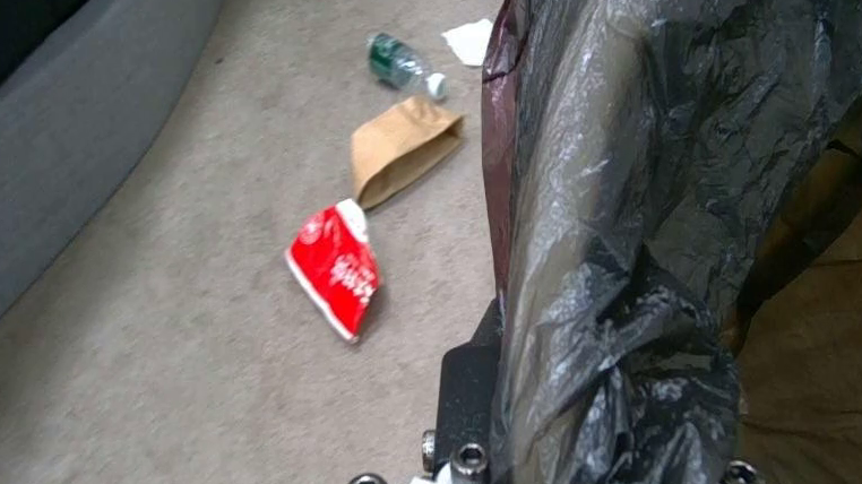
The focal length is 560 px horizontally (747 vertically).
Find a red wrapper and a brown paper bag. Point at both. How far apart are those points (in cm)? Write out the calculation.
Red wrapper: at (335, 265), depth ≈ 66.9 cm
Brown paper bag: at (399, 147), depth ≈ 76.5 cm
Gap across the image ≈ 14.0 cm
Depth gap = 76.5 - 66.9 = 9.6 cm
Total distance = √(gap across the image² + depth gap²) = √(14.0² + 9.6²) = 17.0 cm
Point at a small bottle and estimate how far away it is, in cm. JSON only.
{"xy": [399, 62], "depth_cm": 93.9}
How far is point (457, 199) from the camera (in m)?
0.770
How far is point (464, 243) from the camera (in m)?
0.723
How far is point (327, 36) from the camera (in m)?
1.048
